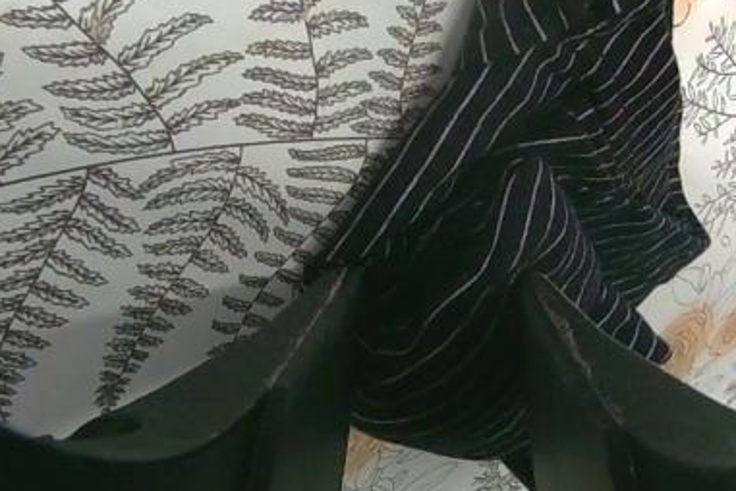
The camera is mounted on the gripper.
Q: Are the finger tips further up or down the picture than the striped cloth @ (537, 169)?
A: Down.
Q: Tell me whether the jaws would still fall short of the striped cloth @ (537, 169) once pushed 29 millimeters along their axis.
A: No.
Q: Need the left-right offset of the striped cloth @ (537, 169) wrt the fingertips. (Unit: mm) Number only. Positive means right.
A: +20
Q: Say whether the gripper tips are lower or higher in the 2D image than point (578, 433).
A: Higher.
